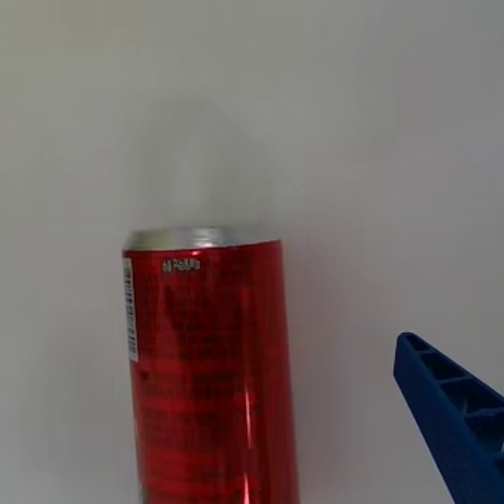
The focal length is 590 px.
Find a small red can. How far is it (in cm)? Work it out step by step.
Position in the image: (212, 404)
Endpoints: (135, 413), (293, 402)
Apparent span = √((293 − 135)² + (413 − 402)²) = 158 px
True span ≈ 4.9 cm
Distance from the camera = focal length × true span ÷ apparent span = 590 × 4.9 ÷ 158 = 18.3 cm
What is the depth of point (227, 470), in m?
0.166
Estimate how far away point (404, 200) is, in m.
0.187
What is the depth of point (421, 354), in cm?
13.8
